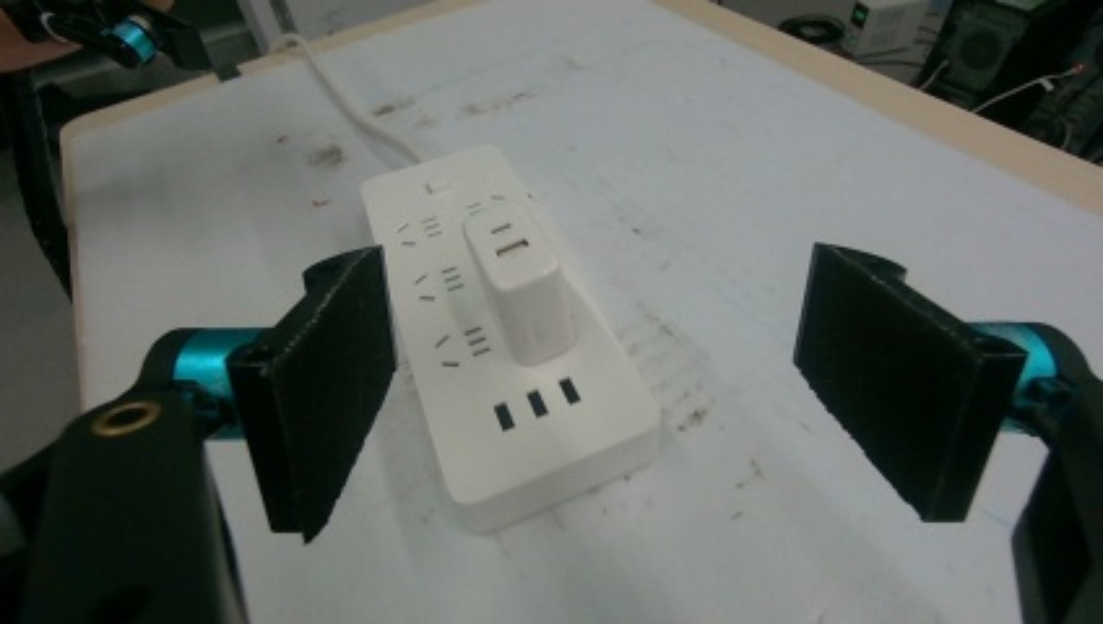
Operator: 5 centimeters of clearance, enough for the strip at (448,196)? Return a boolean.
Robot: False
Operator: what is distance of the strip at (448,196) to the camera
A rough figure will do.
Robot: 32 centimeters
